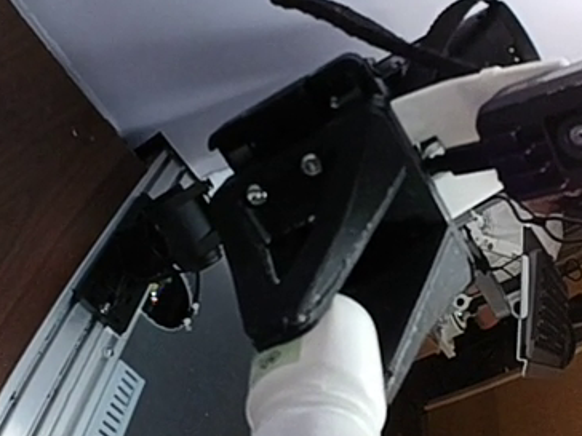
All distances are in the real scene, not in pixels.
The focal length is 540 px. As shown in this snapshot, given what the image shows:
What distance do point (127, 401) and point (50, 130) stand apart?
1.054 feet

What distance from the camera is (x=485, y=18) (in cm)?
22.7

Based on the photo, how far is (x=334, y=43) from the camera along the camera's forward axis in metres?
0.65

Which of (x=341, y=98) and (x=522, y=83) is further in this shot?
(x=341, y=98)

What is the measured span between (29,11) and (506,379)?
9.364ft

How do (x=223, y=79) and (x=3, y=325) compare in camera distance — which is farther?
(x=223, y=79)

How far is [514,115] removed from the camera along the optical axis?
15.1 cm

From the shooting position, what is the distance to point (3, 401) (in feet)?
1.32

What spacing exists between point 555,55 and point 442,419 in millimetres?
2658

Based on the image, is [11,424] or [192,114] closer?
[11,424]

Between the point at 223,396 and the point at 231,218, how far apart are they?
0.53m

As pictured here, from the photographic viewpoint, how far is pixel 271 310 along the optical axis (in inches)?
4.77

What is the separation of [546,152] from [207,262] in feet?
1.41

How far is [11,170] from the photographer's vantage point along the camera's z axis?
521 mm

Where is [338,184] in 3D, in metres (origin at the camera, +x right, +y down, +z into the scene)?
(0.013, -0.009, 0.144)

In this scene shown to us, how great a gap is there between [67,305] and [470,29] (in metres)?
0.46

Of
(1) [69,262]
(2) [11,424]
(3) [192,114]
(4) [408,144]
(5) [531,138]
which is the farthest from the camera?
(3) [192,114]

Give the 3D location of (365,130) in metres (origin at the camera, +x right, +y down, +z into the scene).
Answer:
(0.022, -0.026, 0.155)

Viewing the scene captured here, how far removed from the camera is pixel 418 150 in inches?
7.55

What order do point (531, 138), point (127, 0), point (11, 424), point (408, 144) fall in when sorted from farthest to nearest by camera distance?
point (127, 0) → point (11, 424) → point (408, 144) → point (531, 138)

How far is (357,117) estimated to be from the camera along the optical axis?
6.33 inches

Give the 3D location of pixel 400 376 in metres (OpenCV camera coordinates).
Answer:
(0.028, 0.041, 0.133)

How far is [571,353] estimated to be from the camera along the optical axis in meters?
0.86
